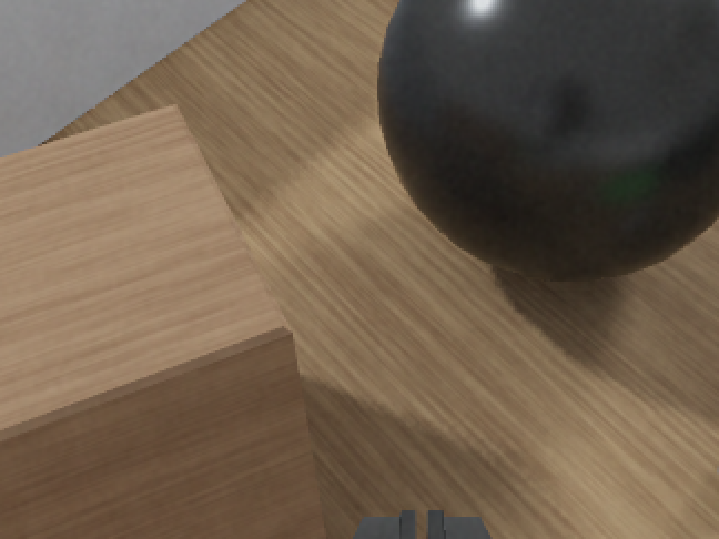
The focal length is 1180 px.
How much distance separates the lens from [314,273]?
22.2cm

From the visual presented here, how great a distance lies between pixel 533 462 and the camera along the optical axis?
19.1 centimetres

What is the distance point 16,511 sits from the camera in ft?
0.47

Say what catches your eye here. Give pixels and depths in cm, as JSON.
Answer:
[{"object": "ball", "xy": [573, 87], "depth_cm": 16.9}, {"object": "block", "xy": [74, 400], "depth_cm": 13.5}]

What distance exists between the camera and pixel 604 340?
0.21 meters

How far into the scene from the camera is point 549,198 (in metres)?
0.18

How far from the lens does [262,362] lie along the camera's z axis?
14.2 cm

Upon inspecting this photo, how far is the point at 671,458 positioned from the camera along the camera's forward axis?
0.19m

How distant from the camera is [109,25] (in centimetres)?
25.3
